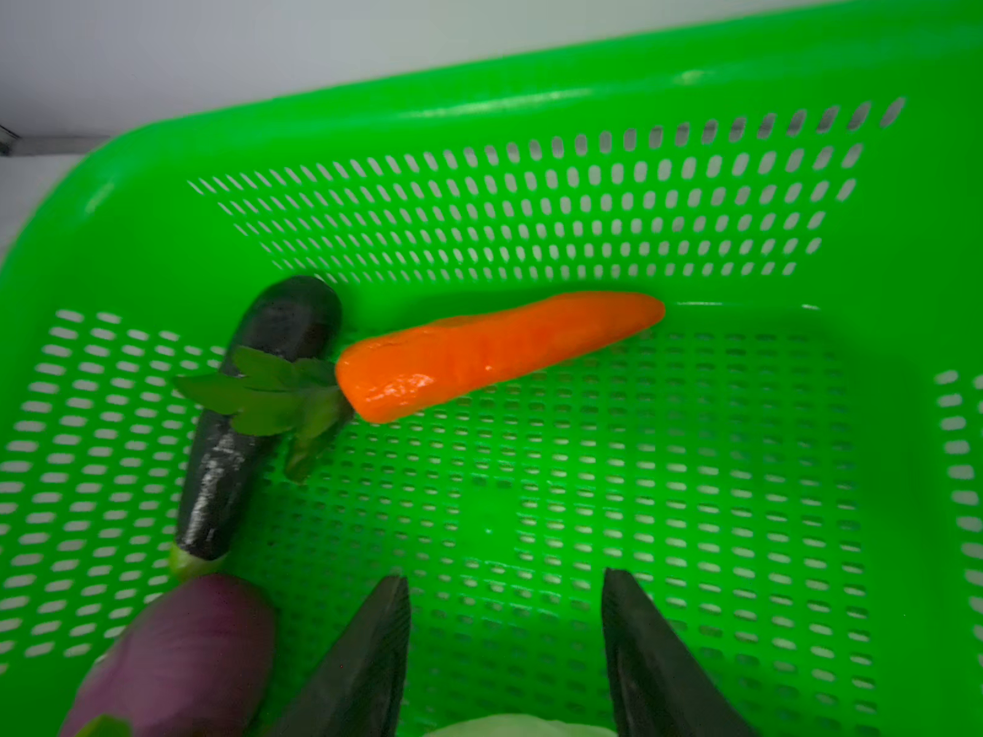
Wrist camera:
Input: Where would the purple toy onion land, bottom or top, once the image is given a quarter-turn clockwise?
Options: top | bottom
Output: top
Input: Splitting the image down the middle and listing items per half, on which half's list, left or right, does the purple toy onion not appear?
Options: right | left
Output: right
